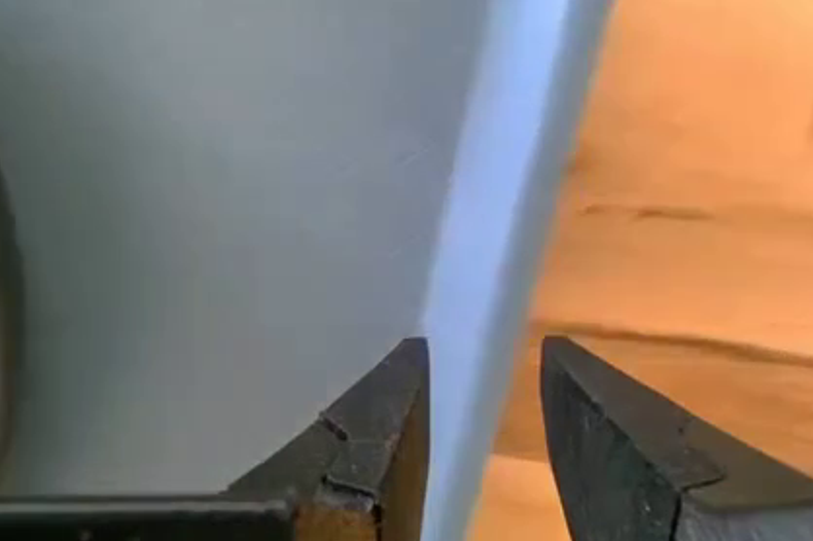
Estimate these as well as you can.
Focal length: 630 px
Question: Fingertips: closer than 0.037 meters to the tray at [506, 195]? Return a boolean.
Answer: false

